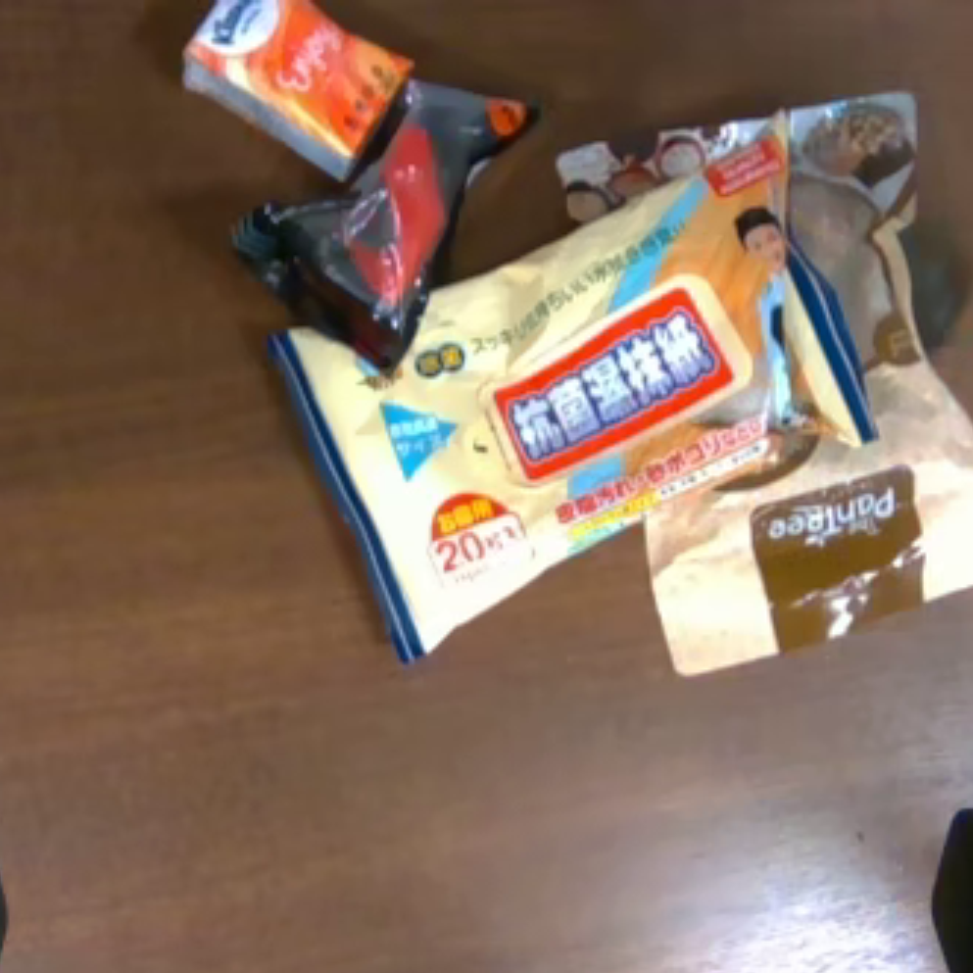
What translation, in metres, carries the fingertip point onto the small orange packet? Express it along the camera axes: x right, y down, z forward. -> (-0.068, -0.205, 0.263)
